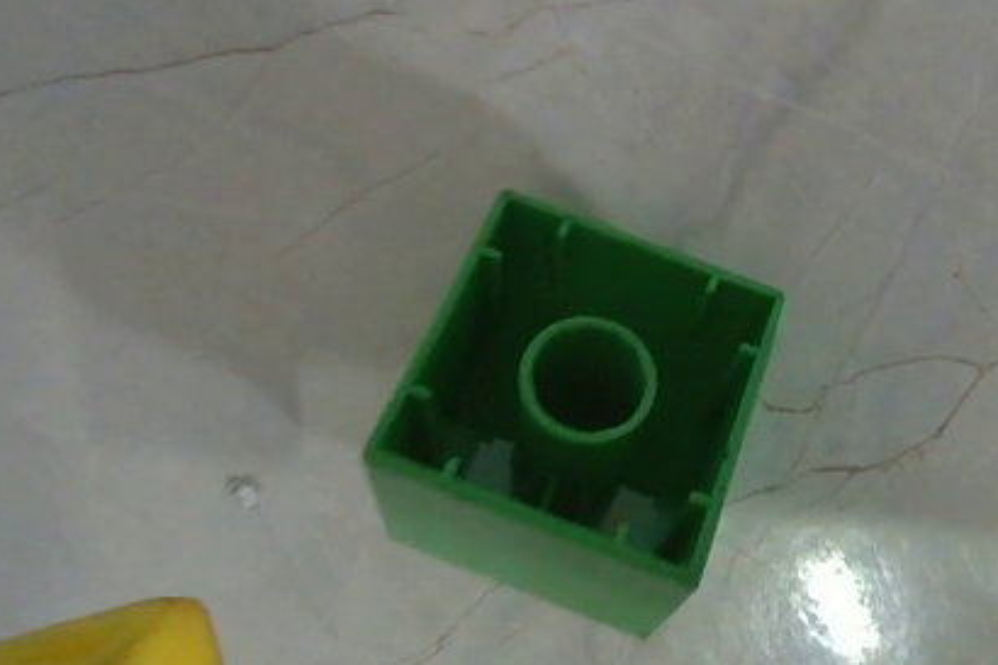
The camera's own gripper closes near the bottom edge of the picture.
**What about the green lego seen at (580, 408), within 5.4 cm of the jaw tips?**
Yep

